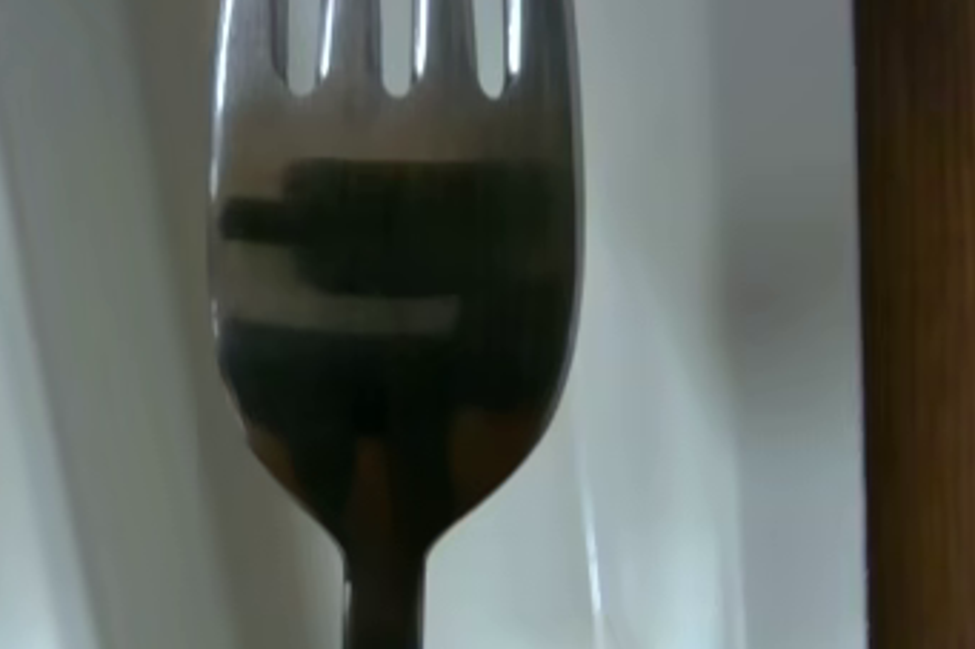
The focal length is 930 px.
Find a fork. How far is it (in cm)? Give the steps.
Location: (396, 230)
Opposite edges: (233, 395), (556, 395)
Size in the image = 556 - 233 = 323 px
Real size ≈ 3.0 cm
Depth = focal length * real size / size in the image = 930 * 3.0 / 323 = 8.6 cm
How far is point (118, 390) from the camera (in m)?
0.176
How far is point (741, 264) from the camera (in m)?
0.137
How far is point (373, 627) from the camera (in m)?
0.088
